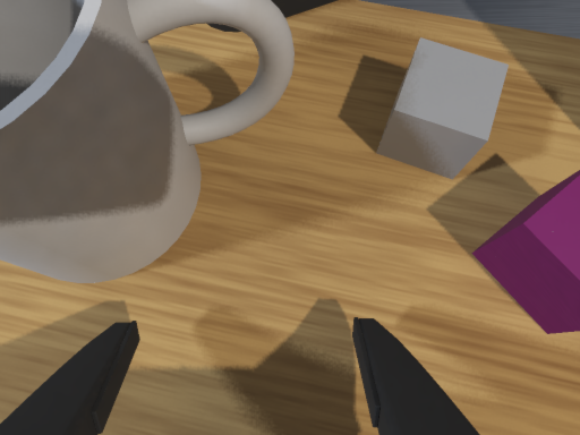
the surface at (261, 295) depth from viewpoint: 14.5 cm
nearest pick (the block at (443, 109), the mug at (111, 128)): The mug
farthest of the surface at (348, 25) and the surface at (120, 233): The surface at (348, 25)
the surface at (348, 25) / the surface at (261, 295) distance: 11.9 cm
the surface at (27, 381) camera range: 13.7 cm
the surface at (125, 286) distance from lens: 14.6 cm
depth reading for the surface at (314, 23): 18.1 cm
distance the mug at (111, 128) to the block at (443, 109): 9.8 cm
